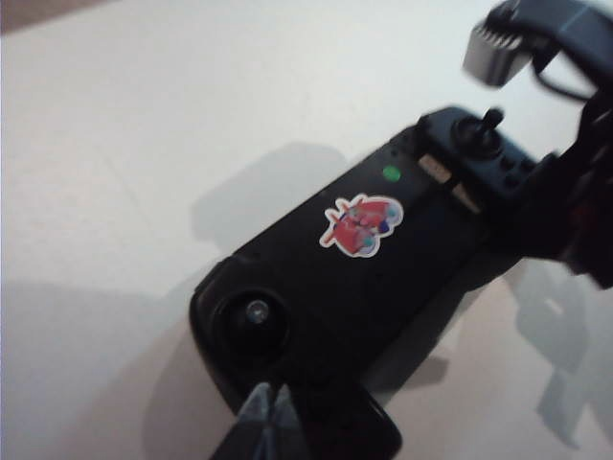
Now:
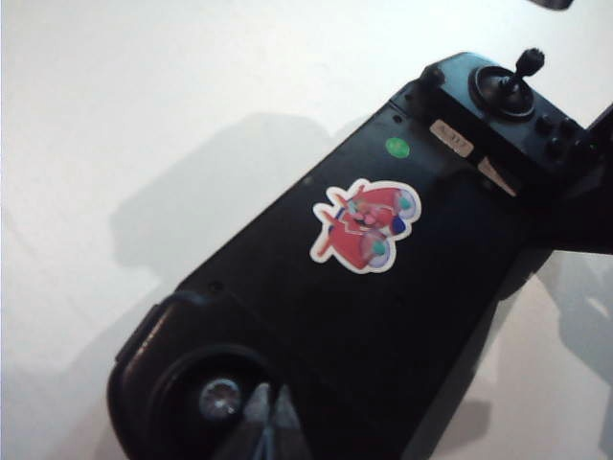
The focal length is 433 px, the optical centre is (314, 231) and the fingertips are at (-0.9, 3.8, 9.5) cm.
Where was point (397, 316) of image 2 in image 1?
[374, 286]
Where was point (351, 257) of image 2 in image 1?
[347, 245]
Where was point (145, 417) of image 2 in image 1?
[210, 319]
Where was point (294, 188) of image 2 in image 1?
[313, 198]
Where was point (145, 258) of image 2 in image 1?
[211, 236]
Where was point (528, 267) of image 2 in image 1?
[495, 269]
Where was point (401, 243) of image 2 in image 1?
[385, 240]
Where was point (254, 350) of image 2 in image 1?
[277, 293]
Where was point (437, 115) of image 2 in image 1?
[425, 151]
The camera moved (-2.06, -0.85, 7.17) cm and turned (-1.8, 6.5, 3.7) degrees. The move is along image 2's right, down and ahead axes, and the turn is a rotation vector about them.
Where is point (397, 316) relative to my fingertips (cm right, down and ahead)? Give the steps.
Match in image 1: (374, 286)
Lens distortion: small
With the camera's turn undone = (374, 286) rotated by (1.8, -6.5, -3.7) degrees = (327, 269)
Shift in x = 327 − 397 = -70 px
Pixels from centre = 327 − 314 = 13 px
Depth = (focal length × move right − pixels from centre × move ahead) ÷ shift = (433 × (-2.06) − 13 × 7.17) ÷ (-70) = (-891.98 − 93.21) ÷ (-70) = -985.19 ÷ (-70) = 14.1 cm
Right of the camera = (x − centre x) × depth ÷ focal length = (397 − 314) × 14.1 ÷ 433 = 2.7 cm
Down from the camera = (y − centre y) × depth ÷ focal length = (316 − 231) × 14.1 ÷ 433 = 2.8 cm
Offset = (right, down, depth) − fingertips = (2.7, 2.8, 14.1) − (-0.9, 3.8, 9.5) = (3.6, -1.0, 4.6) cm
Is that point where the fingertips would close? no
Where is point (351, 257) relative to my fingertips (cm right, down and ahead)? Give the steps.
Match in image 1: (347, 245)
Lens distortion: small
With the camera's turn undone = (347, 245) rotated by (1.8, -6.5, -3.7) degrees = (298, 231)
Shift in x = 298 − 351 = -53 px
Pixels from centre = 298 − 314 = -16 px
Depth = (focal length × move right − pixels from centre × move ahead) ÷ shift = (433 × (-2.06) − (-16) × 7.17) ÷ (-53) = (-891.98 − (-114.72)) ÷ (-53) = -777.26 ÷ (-53) = 14.7 cm
Right of the camera = (x − centre x) × depth ÷ focal length = (351 − 314) × 14.7 ÷ 433 = 1.3 cm
Down from the camera = (y − centre y) × depth ÷ focal length = (257 − 231) × 14.7 ÷ 433 = 0.9 cm
Offset = (right, down, depth) − fingertips = (1.3, 0.9, 14.7) − (-0.9, 3.8, 9.5) = (2.2, -2.9, 5.2) cm
Is that point where the fingertips would close? no
